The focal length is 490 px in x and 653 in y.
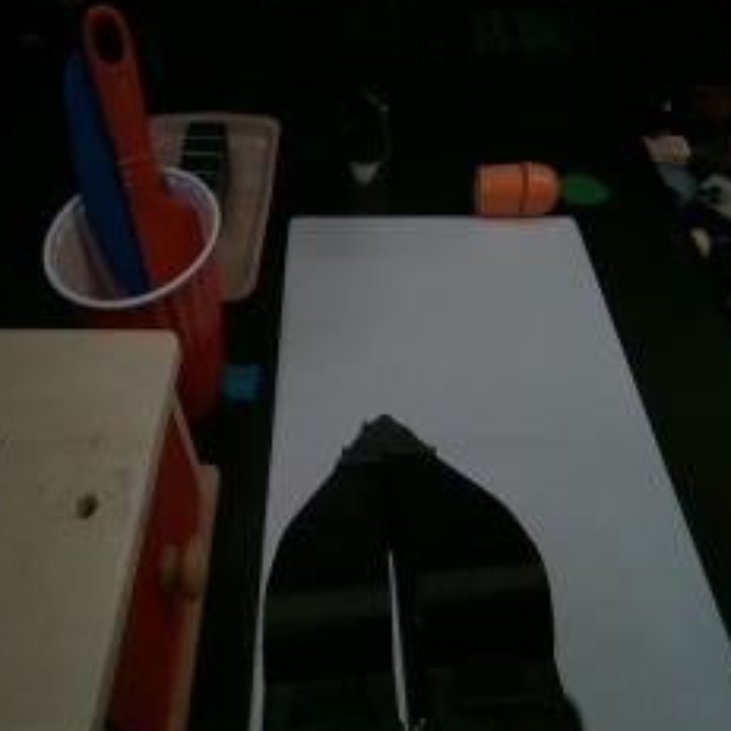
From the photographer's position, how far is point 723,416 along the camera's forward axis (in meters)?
0.33

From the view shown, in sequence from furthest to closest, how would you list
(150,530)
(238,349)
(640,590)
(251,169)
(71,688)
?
1. (251,169)
2. (238,349)
3. (640,590)
4. (150,530)
5. (71,688)

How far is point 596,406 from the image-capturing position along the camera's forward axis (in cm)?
33.7

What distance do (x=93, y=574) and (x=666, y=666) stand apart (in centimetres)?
27.5

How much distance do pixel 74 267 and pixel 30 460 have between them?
0.12 m

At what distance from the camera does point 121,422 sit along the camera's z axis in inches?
8.53

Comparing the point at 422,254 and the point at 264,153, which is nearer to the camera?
the point at 422,254

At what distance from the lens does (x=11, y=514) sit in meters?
0.19

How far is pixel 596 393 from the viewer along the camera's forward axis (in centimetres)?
34.3

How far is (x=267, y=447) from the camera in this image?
32.2cm

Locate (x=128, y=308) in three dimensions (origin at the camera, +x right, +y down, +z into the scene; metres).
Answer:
(-0.129, -0.023, 0.266)

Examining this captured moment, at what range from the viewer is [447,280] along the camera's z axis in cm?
40.3

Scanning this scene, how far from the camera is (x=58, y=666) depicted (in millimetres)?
165

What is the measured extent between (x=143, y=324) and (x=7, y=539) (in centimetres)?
11.1

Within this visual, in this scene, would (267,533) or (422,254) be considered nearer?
(267,533)

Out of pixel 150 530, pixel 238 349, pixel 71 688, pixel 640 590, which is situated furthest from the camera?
pixel 238 349

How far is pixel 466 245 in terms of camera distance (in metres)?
0.43

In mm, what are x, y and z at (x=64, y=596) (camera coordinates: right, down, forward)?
(-109, 63, 177)

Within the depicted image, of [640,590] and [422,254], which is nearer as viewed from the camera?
[640,590]

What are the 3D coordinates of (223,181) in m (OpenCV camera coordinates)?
(-0.132, -0.128, 0.454)

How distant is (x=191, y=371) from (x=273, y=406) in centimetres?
5.8

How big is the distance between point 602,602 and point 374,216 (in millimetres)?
297
